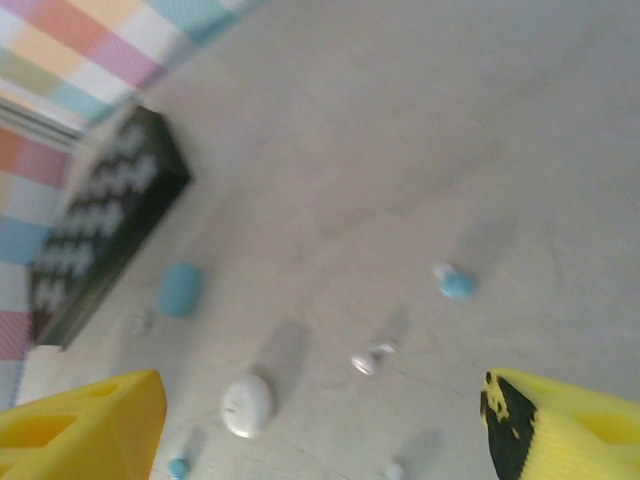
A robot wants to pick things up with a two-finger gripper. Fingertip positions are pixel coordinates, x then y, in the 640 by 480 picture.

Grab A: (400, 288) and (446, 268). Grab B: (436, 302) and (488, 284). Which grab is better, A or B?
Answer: B

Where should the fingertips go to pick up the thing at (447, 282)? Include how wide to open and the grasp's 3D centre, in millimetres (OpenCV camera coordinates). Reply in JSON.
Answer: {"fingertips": [[428, 302], [487, 265]], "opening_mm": 46, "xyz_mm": [94, 28, 260]}

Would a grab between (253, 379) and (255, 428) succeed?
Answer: No

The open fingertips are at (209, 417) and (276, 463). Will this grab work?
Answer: No

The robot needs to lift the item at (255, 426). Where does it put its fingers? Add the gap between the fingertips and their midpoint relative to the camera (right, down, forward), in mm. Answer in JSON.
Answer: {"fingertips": [[253, 361], [255, 449]], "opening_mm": 70, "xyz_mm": [-52, 139, 335]}

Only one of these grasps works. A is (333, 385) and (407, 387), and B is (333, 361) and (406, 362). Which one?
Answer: B

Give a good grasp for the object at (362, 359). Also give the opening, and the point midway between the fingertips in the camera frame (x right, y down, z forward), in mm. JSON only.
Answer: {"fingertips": [[337, 358], [402, 366]], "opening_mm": 54, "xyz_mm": [38, 88, 285]}

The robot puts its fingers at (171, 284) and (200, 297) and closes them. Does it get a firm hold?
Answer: Yes

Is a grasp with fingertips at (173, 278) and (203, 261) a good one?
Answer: Yes

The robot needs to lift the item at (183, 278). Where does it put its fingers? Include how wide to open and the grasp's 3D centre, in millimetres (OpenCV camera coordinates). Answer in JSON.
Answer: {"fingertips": [[177, 332], [187, 254]], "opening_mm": 88, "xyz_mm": [-148, 57, 438]}

